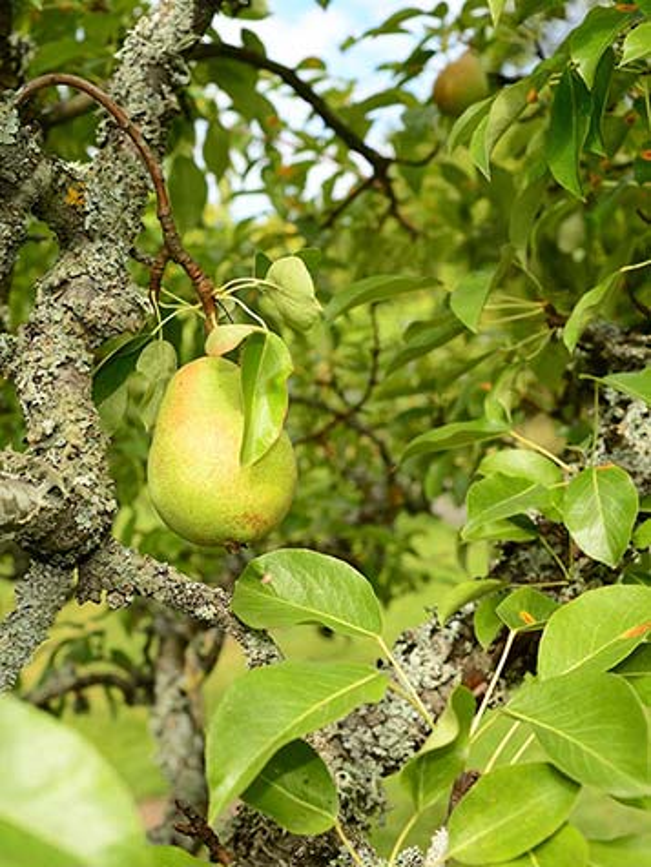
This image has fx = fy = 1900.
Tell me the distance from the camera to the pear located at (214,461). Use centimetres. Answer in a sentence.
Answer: The range from the camera to the pear located at (214,461) is 79.6 centimeters.
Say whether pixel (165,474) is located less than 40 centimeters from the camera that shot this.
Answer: No.
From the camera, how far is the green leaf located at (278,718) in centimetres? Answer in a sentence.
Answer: From where the picture was taken, the green leaf located at (278,718) is about 65.9 centimeters away.
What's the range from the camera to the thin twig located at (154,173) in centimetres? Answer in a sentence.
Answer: In this image, the depth of the thin twig located at (154,173) is roughly 81.2 centimeters.
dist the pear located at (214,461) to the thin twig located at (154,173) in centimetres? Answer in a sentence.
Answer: Measured point to point, the pear located at (214,461) and the thin twig located at (154,173) are 12.7 centimeters apart.
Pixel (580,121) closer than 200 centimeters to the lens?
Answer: Yes.
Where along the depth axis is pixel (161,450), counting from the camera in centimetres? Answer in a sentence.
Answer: From the look of it, pixel (161,450) is 81.5 centimeters from the camera.
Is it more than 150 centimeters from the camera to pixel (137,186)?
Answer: No.
